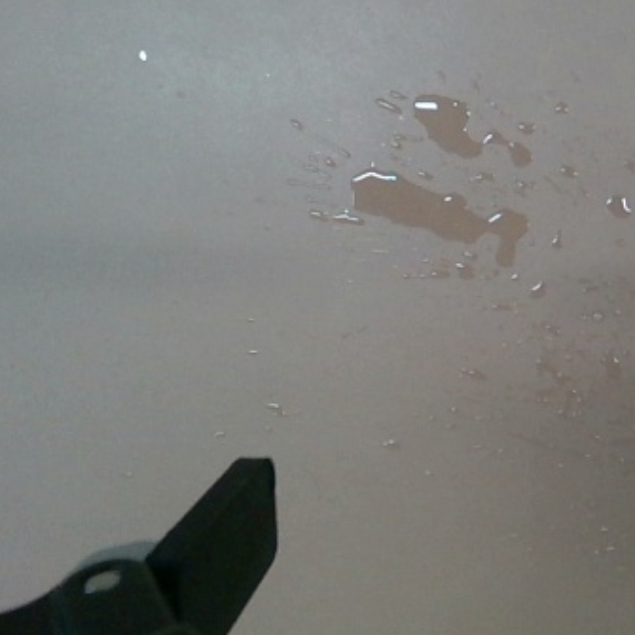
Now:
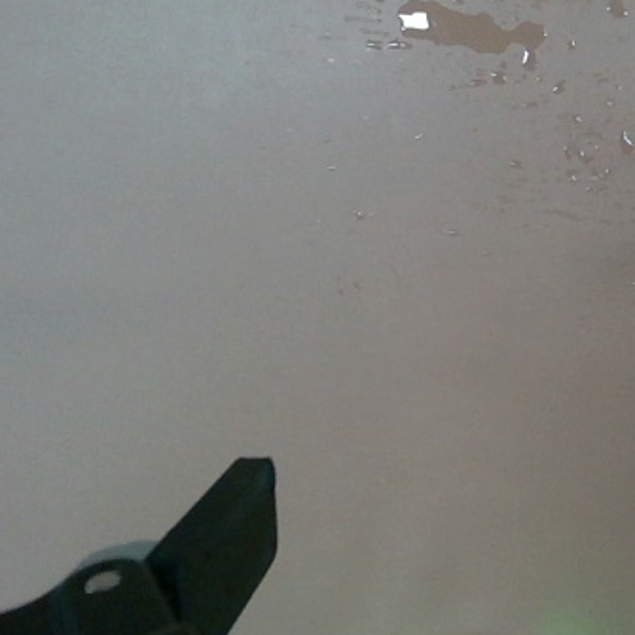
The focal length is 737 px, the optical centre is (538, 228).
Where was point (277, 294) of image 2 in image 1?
[172, 490]
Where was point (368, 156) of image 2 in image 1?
[298, 343]
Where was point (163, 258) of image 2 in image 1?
[40, 432]
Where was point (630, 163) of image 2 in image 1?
[614, 389]
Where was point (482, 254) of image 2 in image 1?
[423, 473]
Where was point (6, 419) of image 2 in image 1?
out of view
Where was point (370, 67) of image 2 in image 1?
[311, 241]
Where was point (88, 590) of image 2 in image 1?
on the gripper
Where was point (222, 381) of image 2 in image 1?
hidden
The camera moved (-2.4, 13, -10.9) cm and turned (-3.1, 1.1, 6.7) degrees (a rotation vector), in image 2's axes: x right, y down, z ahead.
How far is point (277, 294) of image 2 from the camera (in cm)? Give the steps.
In image 1: (172, 490)
Lens distortion: small
Without the rotation = (172, 490) rotated by (3.1, -1.1, -6.7) degrees = (192, 489)
Parallax in y = 489 - 294 = 195 px
Pixels from centre = 489 - 228 = 261 px
Depth = (focal length · move down - pixels from centre · move ahead) / parallax = (737 · 13 - 261 · (-10.9)) / 195 = (9581 - (-2844.9)) / 195 = 12425.9 / 195 = 63.7 cm
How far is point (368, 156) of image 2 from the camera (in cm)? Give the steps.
In image 1: (298, 343)
Lens distortion: small
Without the rotation = (298, 343) rotated by (3.1, -1.1, -6.7) degrees = (297, 331)
Parallax in y = 331 - 156 = 175 px
Pixels from centre = 331 - 228 = 103 px
Depth = (focal length · move down - pixels from centre · move ahead) / parallax = (737 · 13 - 103 · (-10.9)) / 175 = (9581 - (-1122.7)) / 175 = 10703.7 / 175 = 61.2 cm
